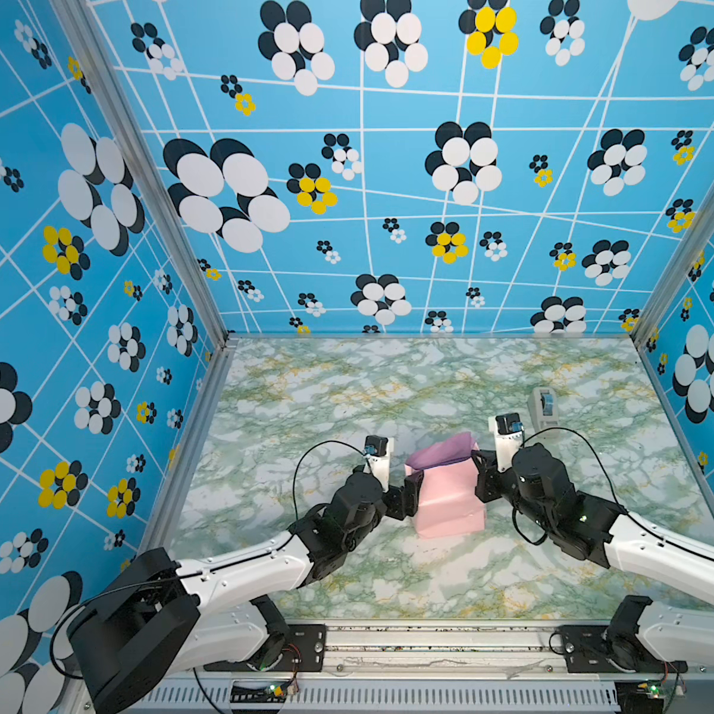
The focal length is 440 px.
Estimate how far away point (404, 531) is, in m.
0.891
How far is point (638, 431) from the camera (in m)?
1.032
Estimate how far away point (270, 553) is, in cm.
55.8
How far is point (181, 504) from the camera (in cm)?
93.0
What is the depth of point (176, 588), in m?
0.459
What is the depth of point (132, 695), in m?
0.425
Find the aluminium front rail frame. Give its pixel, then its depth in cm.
(364, 669), 73.9 cm
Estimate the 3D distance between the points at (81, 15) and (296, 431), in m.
0.825
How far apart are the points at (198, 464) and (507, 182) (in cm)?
92.0
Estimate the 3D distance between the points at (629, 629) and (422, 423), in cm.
56.2
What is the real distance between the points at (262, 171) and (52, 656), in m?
0.857
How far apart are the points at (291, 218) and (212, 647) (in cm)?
83.6
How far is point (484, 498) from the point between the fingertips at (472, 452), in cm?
11.2
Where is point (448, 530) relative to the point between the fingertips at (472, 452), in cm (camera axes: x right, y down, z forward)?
-3.8, 16.4, 5.5
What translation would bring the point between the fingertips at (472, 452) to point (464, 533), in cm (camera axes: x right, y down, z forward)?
-0.7, 17.3, 6.2
